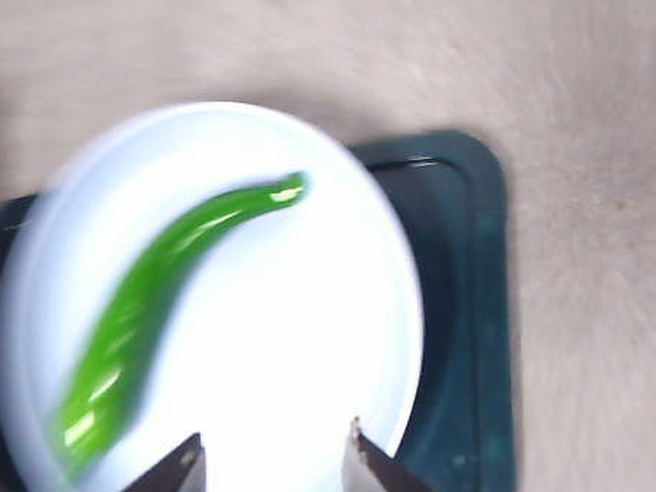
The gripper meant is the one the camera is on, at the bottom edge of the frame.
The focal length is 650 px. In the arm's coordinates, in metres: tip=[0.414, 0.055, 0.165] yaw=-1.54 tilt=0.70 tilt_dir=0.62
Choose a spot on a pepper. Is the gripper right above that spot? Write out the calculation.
Pepper: pixel (156, 303)
Spot straight below the gripper: (433, 468)
Gap right in the picture ~ -0.113 m
Gap up in the picture ~ 0.069 m
Picture right, in the arm's axes = (cos(yaw), sin(yaw)) = (cos(-1.54), sin(-1.54)) = (0.031, -1.000)
Picture up, in the arm's axes = (-sin(yaw), cos(yaw)) = (1.000, 0.031)
Move = gap right * picture right + gap up * picture up = -0.113 * (0.031, -1.000) + 0.069 * (1.000, 0.031) = (0.065, 0.115) m
New position = tip + move = (0.414, 0.055) + (0.065, 0.115) = (0.479, 0.170) m
Distance to move = sqrt(0.065**2 + 0.115**2) = 0.132 m
Lined up (within 0.02 m)? 0.132 >= 0.02, so no
